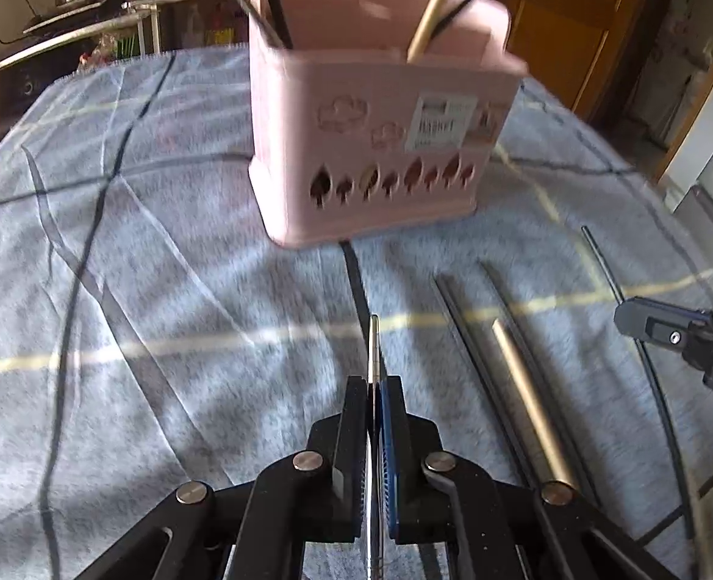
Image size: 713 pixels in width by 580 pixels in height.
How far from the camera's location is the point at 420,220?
0.23 m

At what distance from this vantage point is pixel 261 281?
0.19 metres

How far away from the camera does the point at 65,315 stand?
0.528 feet

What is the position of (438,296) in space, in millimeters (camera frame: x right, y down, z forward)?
(45, 4, 202)

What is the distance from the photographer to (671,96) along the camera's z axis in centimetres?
226.4

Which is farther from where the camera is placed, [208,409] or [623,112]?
[623,112]

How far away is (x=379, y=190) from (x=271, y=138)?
0.07 metres

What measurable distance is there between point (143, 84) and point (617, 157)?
58.4 centimetres

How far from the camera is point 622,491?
5.42 inches

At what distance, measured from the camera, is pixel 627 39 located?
3.676ft

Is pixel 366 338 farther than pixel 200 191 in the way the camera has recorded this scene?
No

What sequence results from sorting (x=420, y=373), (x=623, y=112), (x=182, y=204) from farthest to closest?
1. (x=623, y=112)
2. (x=182, y=204)
3. (x=420, y=373)

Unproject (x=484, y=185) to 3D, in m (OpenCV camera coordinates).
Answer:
(0.099, -0.082, 0.272)

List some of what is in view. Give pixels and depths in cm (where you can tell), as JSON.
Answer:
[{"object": "pink utensil basket", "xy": [374, 125], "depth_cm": 17.1}, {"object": "blue-grey checked cloth", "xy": [136, 320], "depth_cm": 16.7}, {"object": "thin metal chopstick", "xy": [374, 344]}]

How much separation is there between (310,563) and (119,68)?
1.870 feet

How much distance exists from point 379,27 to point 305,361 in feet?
0.58

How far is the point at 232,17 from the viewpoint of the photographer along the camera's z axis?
1081 mm

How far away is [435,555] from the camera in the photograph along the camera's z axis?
12.2 cm
